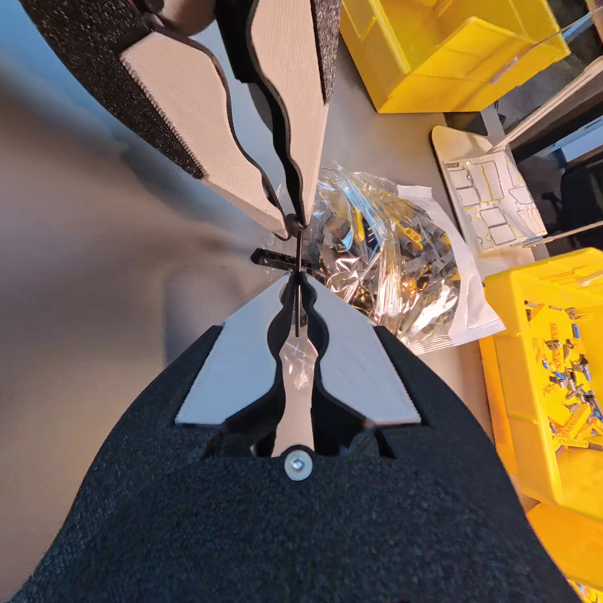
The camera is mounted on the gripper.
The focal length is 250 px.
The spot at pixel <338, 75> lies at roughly 10.6 inches from the camera.
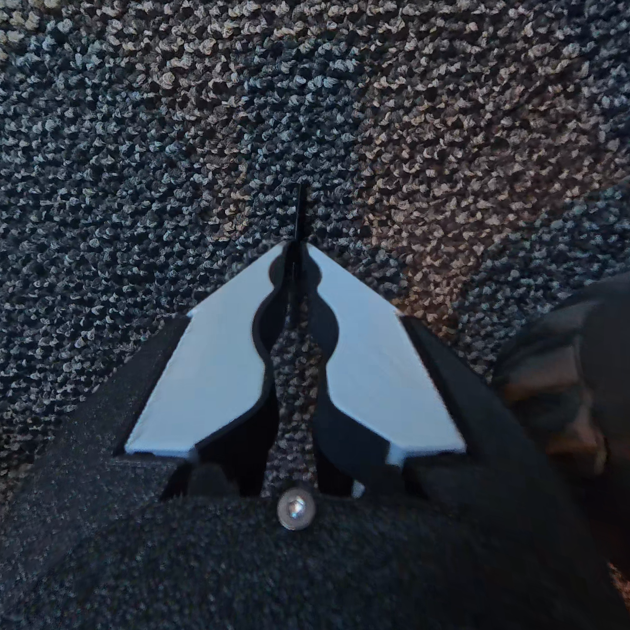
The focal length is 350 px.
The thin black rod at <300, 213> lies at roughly 5.7 inches from the camera.
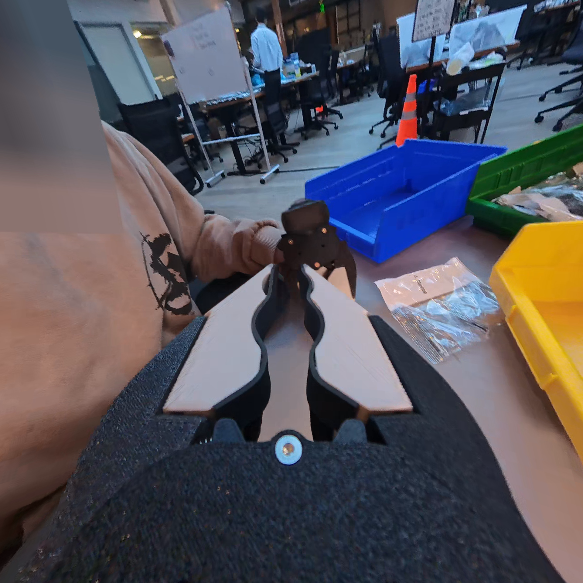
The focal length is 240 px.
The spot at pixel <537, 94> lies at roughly 132.0 inches from the camera.
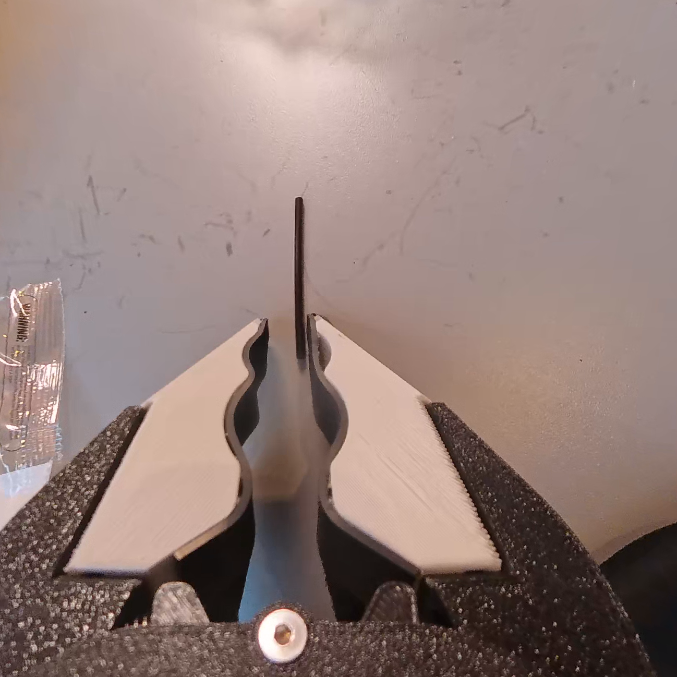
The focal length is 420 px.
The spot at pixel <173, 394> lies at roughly 3.8 inches from the camera.
